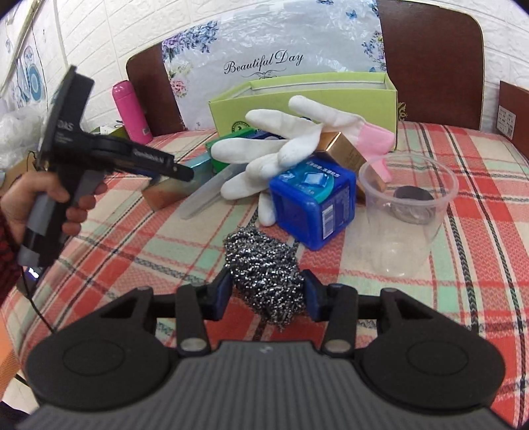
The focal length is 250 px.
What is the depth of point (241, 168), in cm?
27.0
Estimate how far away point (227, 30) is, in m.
0.396
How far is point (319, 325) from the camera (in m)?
0.150
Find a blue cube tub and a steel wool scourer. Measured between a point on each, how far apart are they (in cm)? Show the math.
Blue cube tub: at (314, 205), depth ≈ 17.4 cm
Steel wool scourer: at (264, 265), depth ≈ 12.7 cm
Offset across the image ≈ 4.8 cm
Depth offset = 17.4 − 12.7 = 4.7 cm
Total distance = √(offset across the image² + depth offset²) = √(4.8² + 4.7²) = 6.7 cm
